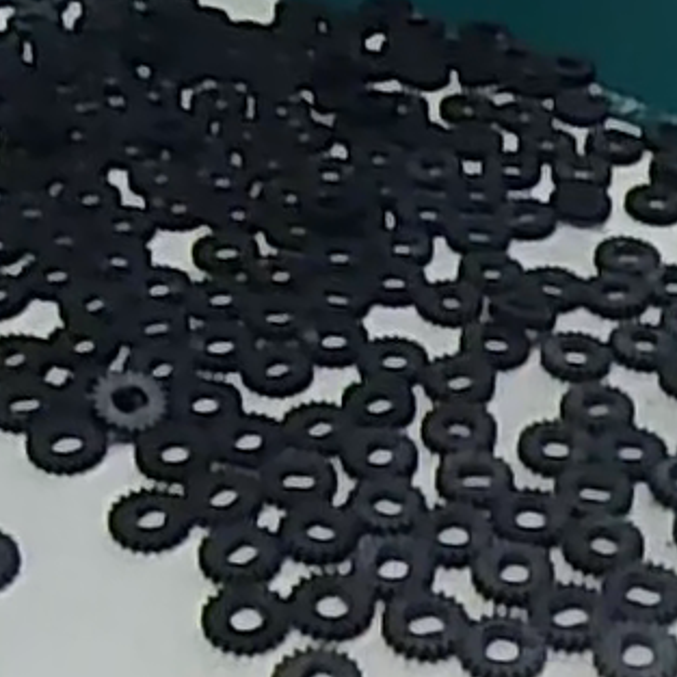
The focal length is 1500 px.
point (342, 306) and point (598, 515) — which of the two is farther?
point (342, 306)

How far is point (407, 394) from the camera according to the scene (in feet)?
0.712

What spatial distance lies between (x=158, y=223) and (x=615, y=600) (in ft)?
0.350

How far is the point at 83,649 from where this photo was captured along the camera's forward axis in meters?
0.183

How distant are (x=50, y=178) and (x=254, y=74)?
0.164ft

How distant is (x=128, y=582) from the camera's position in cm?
19.1

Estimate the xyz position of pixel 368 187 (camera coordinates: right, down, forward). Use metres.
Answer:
(0.005, -0.026, 0.261)

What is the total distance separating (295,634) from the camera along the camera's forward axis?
7.19 inches

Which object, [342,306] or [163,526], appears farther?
[342,306]

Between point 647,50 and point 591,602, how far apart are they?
8.26 inches

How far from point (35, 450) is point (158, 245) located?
0.051 meters

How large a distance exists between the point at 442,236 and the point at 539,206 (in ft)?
0.065

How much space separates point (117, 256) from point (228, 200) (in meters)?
0.023

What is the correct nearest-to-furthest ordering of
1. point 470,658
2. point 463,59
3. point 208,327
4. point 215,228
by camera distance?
point 470,658, point 208,327, point 215,228, point 463,59

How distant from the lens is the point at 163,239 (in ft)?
0.818

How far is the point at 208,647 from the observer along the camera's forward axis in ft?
0.597

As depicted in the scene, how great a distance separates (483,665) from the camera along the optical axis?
17.8 centimetres

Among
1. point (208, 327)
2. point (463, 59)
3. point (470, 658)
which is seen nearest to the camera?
point (470, 658)

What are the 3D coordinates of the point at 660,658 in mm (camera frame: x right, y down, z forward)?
(39, 39, 178)

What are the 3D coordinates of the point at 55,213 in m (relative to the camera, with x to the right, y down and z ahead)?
(-0.046, -0.020, 0.254)

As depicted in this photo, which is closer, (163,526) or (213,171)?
(163,526)

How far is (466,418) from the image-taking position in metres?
0.213

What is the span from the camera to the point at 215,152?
270mm
